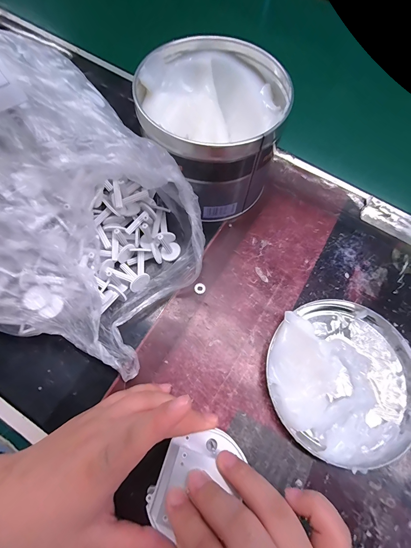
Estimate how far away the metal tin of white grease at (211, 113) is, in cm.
26.9
